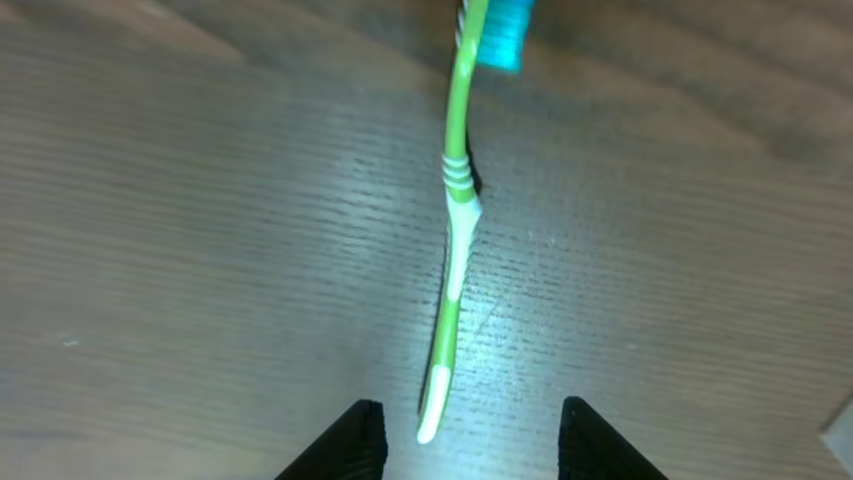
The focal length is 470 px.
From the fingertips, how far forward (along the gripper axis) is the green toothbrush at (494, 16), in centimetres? 6.4 centimetres
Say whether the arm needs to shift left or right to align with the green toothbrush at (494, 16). Right
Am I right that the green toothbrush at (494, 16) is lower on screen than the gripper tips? No
